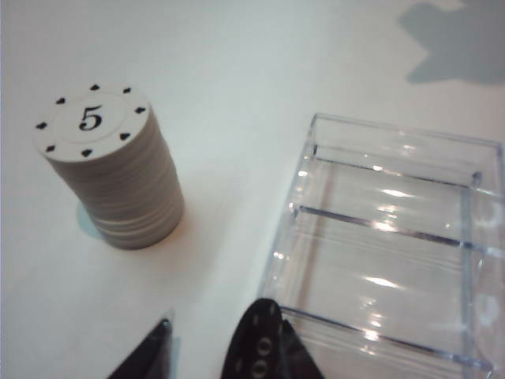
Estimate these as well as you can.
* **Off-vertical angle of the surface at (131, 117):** 88 deg
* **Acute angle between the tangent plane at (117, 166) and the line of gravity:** 0 deg
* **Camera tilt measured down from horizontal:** 55 deg
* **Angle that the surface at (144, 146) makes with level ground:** 89 deg
